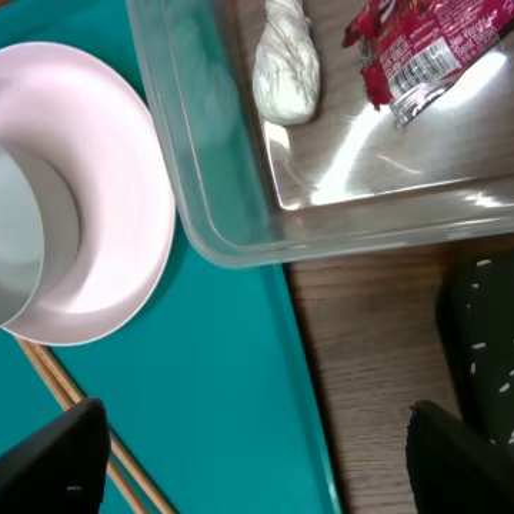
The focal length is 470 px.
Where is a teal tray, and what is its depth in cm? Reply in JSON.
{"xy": [197, 377], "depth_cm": 29.8}
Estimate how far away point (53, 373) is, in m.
0.323
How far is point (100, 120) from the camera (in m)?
0.285
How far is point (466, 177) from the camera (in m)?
0.237
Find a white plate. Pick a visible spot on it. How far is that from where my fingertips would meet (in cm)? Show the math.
Where the fingertips would meet: at (254, 425), depth: about 9.5 cm
White plate: at (42, 97), depth: about 29.6 cm
Forward = object depth - fingertip depth = 29.6 - 9.5 = 20.1 cm
Right of the fingertips: about -13.7 cm
Down from the fingertips: about -13.6 cm
Straight-line distance = sqrt(forward^2 + right^2 + down^2) = sqrt(20.1^2 + (-13.7)^2 + (-13.6)^2) = 27.9 cm
